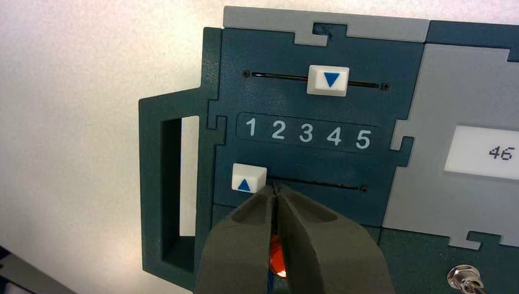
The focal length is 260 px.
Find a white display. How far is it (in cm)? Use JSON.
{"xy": [483, 154], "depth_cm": 13.3}
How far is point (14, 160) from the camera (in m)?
0.273
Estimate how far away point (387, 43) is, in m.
0.126
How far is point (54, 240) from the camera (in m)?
0.292
